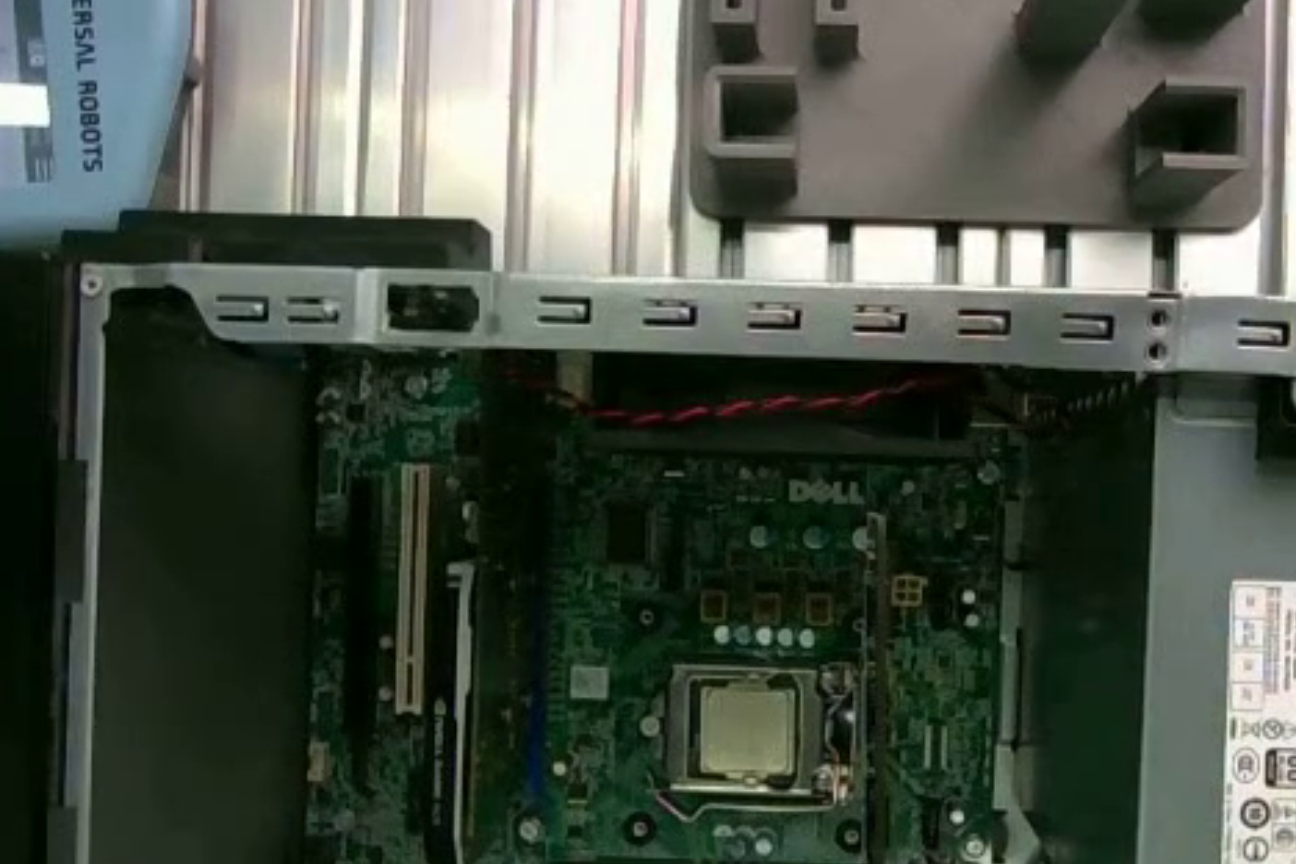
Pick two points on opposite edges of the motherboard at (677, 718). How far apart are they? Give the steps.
True size ≈ 24.3 cm
Endpoints: (310, 705), (996, 730)
Apparent size = √((996 − 310)² + (730 − 705)²) = 686 px
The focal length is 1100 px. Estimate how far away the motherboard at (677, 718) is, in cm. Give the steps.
Depth = focal length × true size / apparent size = 1100 × 24.3 / 686 = 39.0 cm
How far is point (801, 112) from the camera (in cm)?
39.5
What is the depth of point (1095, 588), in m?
0.296
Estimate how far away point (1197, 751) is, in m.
0.246
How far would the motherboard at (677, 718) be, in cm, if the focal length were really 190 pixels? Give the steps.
Depth = focal length × true size / apparent size = 190 × 24.3 / 686 = 6.7 cm
